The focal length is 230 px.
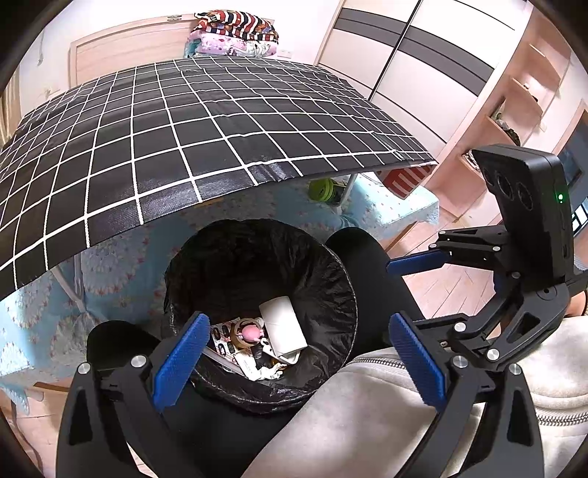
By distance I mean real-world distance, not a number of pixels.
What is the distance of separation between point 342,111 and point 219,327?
1.418 ft

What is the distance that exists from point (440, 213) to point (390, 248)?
1022 millimetres

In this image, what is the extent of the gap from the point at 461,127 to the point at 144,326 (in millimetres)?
1921

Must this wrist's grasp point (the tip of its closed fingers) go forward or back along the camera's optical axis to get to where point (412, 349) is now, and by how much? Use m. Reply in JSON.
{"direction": "back", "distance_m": 0.046}

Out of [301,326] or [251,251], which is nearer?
[251,251]

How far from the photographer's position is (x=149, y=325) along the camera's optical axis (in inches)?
12.56

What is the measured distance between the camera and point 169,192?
14.9 centimetres

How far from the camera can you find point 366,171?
10.37 inches

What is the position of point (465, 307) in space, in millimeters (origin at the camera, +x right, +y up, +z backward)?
(1146, -388, -1227)

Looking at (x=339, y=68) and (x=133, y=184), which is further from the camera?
(x=339, y=68)

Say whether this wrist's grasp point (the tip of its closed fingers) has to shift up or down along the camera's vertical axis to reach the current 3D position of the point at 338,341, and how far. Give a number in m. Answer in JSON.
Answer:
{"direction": "down", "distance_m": 0.087}

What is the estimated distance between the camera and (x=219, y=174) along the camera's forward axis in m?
0.172

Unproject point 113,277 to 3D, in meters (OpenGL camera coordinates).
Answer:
(-0.357, -0.049, -0.321)

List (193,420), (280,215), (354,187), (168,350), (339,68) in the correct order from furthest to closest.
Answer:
(339,68) → (354,187) → (280,215) → (193,420) → (168,350)

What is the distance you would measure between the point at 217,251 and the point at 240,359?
0.196m

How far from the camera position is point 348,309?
0.293m

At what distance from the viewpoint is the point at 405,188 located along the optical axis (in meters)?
0.493

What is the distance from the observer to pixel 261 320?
379 millimetres

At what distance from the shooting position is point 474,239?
0.517ft

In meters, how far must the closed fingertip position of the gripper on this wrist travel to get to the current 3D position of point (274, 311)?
0.267

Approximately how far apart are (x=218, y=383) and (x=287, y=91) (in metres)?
0.441

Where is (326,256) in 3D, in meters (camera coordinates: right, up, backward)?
(0.036, -0.007, -0.311)

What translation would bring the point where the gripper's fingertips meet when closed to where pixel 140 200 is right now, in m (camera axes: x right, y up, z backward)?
(-0.120, 0.073, -0.006)

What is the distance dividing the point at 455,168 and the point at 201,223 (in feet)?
6.501

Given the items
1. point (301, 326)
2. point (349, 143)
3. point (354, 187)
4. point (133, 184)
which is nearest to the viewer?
point (133, 184)

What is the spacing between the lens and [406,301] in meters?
0.361

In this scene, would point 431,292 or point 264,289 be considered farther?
point 431,292
